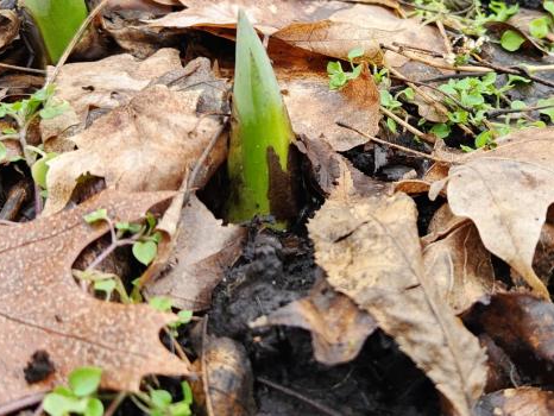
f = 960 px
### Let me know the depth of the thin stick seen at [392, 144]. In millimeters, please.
Roughly 389 mm

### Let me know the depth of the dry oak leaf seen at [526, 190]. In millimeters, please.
Roughly 342 mm

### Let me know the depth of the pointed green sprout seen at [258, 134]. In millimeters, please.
Roughly 331 mm

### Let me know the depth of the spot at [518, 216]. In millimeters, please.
Roughly 328 mm

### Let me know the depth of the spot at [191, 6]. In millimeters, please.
Roughly 449 mm

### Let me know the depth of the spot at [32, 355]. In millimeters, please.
Roughly 279 mm

